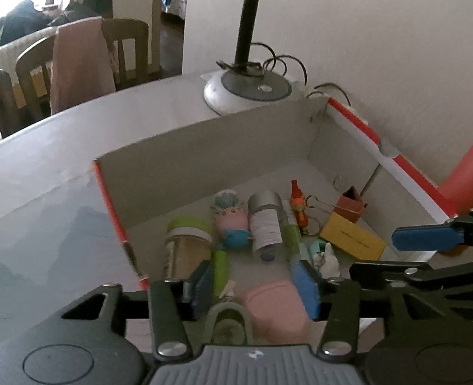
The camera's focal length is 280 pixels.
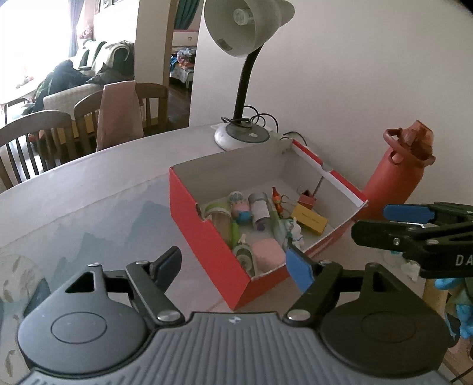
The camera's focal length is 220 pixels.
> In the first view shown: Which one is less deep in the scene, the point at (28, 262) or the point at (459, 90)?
point at (28, 262)
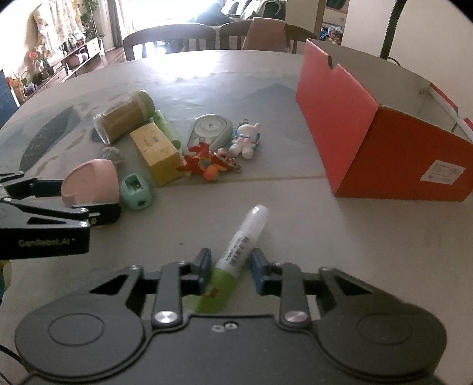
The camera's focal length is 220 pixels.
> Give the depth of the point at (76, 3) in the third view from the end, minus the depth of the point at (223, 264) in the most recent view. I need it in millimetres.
1054
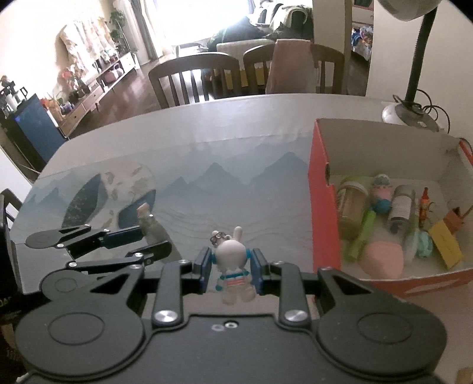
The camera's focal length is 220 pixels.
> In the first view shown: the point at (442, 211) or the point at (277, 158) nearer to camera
point at (442, 211)
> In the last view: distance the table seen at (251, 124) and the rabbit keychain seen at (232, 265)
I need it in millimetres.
369
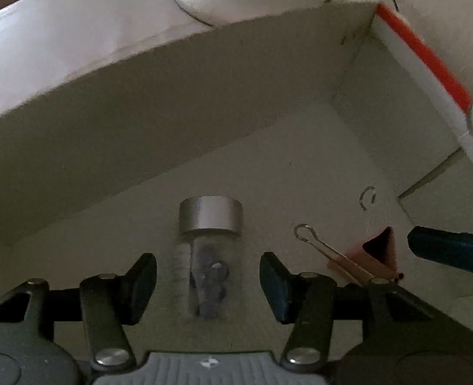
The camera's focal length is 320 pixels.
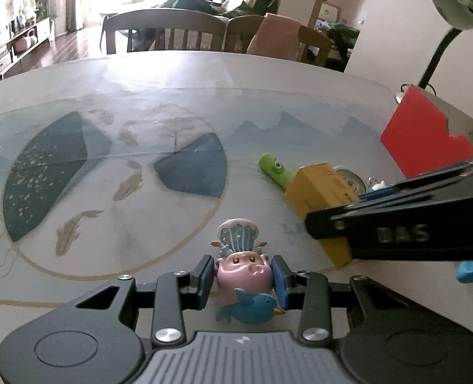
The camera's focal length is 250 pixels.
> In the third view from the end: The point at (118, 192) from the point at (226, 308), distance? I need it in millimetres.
300
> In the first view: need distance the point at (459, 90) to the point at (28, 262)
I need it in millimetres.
674
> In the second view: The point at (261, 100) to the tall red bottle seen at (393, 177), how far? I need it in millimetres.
573
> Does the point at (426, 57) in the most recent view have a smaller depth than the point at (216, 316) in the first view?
No.
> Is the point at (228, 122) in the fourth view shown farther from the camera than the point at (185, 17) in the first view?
No.
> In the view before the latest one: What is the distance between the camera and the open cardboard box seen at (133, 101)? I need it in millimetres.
144
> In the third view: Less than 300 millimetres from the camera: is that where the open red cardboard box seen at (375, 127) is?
Yes.
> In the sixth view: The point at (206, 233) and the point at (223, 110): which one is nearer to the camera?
point at (206, 233)
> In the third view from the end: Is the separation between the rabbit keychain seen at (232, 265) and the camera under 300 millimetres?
Yes.
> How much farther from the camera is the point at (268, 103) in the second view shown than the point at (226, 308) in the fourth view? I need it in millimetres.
515
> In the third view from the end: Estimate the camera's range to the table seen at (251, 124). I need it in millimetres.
439
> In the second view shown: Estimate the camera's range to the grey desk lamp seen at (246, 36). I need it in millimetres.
326
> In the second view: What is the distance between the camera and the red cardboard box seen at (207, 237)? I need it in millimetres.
267
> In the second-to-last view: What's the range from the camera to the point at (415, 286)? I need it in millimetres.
210
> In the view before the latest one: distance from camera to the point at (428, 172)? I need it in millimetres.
195
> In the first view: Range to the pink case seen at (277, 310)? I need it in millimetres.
225
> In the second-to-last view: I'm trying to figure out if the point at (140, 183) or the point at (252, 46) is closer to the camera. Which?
point at (252, 46)
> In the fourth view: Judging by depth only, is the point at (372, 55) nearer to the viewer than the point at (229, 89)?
Yes.
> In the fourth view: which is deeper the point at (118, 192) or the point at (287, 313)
point at (118, 192)
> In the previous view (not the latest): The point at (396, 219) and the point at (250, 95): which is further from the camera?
point at (396, 219)
